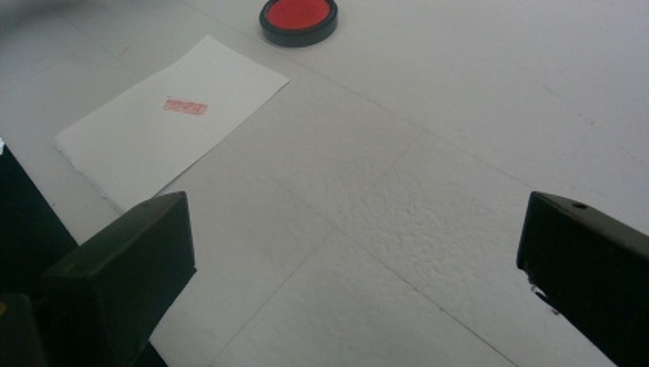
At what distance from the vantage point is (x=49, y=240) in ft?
0.666

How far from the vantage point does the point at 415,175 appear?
0.673ft

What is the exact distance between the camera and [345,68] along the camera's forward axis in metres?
0.262

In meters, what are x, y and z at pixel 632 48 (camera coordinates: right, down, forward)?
(0.231, -0.101, 0.248)

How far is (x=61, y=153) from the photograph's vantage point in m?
0.239

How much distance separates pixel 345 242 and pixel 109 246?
0.136 m

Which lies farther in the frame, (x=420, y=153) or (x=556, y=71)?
(x=556, y=71)

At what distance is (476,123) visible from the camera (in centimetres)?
22.3

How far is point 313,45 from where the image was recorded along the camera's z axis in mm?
281

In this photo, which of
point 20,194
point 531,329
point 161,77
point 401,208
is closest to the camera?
point 531,329

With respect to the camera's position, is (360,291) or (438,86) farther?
(438,86)

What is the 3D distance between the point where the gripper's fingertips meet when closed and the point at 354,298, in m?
0.078

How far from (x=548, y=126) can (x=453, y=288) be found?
131mm

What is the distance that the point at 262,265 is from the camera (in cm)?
18.3

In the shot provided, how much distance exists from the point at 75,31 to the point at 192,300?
310 millimetres

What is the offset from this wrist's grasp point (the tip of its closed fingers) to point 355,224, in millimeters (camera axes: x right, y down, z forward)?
(10, 17, 79)

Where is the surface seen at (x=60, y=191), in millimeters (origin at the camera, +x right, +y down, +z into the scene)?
(-177, 6, 222)

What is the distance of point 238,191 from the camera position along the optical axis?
210 mm

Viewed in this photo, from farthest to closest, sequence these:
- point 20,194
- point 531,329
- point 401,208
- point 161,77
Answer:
point 161,77 → point 20,194 → point 401,208 → point 531,329

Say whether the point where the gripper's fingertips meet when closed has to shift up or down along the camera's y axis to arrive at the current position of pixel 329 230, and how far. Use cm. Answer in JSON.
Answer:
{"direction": "down", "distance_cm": 2.1}

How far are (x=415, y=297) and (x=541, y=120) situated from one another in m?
0.149

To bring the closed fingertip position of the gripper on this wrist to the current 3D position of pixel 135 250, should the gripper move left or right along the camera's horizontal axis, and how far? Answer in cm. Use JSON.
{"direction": "left", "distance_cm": 4.6}

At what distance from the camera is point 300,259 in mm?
183

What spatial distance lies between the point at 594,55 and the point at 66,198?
15.30 inches

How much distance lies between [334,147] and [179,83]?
0.474 ft

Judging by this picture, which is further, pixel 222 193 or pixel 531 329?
pixel 222 193

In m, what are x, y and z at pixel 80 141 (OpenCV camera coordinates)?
(-0.180, -0.031, 0.244)
